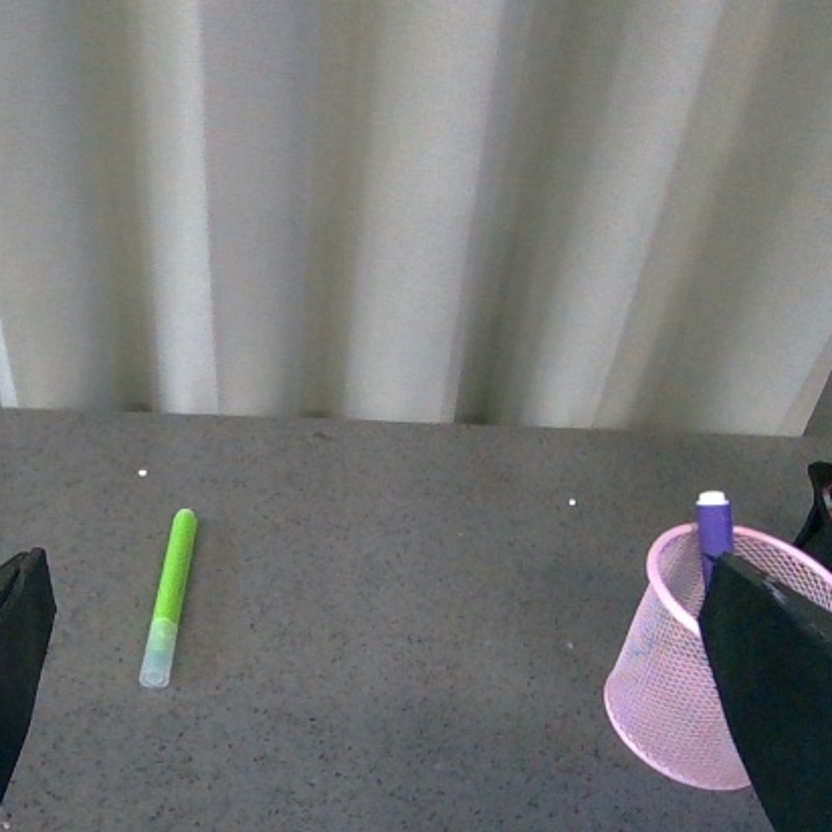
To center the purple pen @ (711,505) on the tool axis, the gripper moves 194 mm to the right and 164 mm down.
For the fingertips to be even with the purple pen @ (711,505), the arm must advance 239 mm.
